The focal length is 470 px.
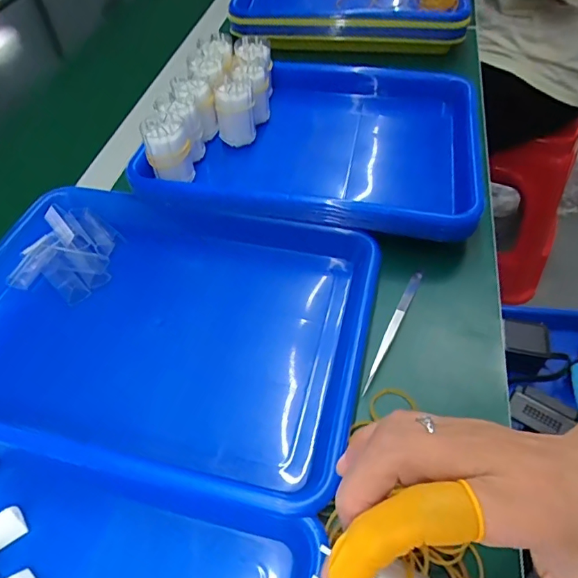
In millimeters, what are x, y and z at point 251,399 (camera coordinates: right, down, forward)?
(-29, 85, 366)

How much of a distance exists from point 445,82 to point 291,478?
0.489m

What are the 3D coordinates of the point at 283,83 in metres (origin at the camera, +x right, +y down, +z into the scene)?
(-0.007, -0.249, 0.576)

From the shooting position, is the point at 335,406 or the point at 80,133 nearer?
the point at 335,406

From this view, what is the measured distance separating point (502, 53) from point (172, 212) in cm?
88.2

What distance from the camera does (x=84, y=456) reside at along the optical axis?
0.298m

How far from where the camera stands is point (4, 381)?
37.4cm

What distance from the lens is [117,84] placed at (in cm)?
130.0

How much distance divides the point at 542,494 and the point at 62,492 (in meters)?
0.291

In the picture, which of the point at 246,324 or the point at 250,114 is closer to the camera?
the point at 246,324

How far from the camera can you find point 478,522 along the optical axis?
163mm

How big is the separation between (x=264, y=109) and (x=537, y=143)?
30.84 inches

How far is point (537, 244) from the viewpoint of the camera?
4.272 feet

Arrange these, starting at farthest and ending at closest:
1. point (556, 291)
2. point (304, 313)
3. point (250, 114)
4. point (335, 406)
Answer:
point (556, 291)
point (250, 114)
point (304, 313)
point (335, 406)

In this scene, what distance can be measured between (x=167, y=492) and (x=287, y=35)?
652mm

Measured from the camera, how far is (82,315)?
0.410 m

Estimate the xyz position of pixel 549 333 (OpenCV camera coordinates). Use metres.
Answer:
(0.394, 0.067, 0.718)

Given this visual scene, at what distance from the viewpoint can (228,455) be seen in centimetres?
32.7

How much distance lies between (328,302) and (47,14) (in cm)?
195.0

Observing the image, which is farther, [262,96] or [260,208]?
[262,96]

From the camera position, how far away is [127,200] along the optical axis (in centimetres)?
46.5

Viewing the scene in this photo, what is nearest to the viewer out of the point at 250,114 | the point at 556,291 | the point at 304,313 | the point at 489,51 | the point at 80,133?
the point at 304,313

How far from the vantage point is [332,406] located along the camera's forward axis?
0.327 metres
